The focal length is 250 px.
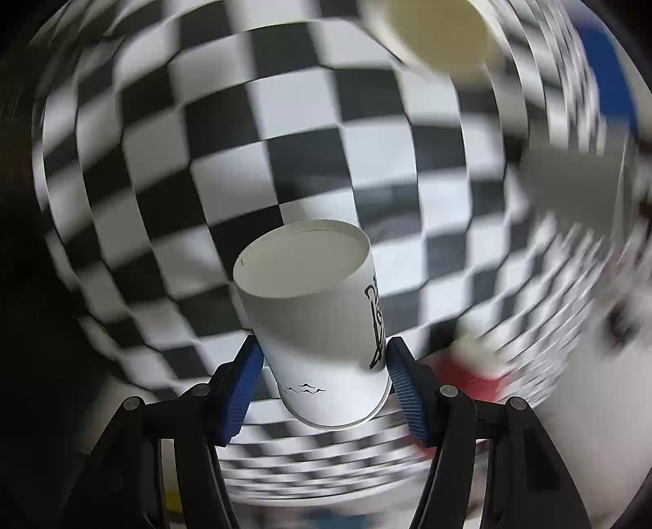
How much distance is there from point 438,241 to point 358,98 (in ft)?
0.351

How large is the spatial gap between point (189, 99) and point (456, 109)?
16.0cm

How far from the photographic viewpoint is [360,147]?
125mm

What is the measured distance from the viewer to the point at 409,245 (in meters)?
0.159

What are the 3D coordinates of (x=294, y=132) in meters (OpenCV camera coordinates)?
(-0.015, -0.076, 0.116)

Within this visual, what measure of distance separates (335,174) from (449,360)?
0.611 ft

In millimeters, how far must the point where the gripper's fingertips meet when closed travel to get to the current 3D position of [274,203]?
81

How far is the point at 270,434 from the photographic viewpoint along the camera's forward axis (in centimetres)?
23.4

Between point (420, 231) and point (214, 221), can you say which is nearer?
point (214, 221)

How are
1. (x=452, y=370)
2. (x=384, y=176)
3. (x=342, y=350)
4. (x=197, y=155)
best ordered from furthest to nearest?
(x=452, y=370) → (x=384, y=176) → (x=197, y=155) → (x=342, y=350)

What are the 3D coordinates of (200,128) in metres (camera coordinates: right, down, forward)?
(-0.066, -0.079, 0.105)

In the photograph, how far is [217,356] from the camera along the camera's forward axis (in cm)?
17.2

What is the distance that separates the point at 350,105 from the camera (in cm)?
11.3

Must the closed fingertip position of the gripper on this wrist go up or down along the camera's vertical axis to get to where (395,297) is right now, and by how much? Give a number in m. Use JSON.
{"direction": "up", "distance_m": 0.022}

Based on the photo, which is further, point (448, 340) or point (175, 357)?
point (448, 340)

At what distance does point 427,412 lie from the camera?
0.063 meters

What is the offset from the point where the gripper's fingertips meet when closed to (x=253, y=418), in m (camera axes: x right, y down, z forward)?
(-0.073, 0.108, 0.090)

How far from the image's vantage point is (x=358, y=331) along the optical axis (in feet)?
0.292

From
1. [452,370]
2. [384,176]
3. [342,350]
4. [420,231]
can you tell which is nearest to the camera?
[342,350]

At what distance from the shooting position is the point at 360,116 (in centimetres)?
11.7

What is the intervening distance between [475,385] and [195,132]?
0.885ft

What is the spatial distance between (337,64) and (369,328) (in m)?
0.136

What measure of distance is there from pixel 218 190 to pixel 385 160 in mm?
95

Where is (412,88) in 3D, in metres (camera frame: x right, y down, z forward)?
(0.052, -0.112, 0.111)

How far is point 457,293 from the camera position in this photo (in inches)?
7.34

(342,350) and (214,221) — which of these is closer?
(342,350)

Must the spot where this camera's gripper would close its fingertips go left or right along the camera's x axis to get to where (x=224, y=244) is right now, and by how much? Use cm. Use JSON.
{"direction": "left", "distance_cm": 5.8}
